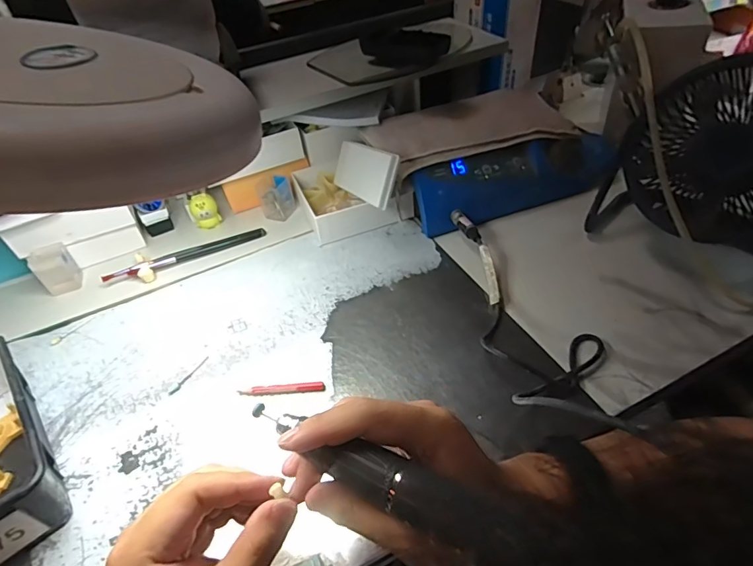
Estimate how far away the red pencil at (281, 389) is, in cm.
40.9
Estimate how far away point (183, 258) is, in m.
0.554
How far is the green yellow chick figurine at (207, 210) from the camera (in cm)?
59.8
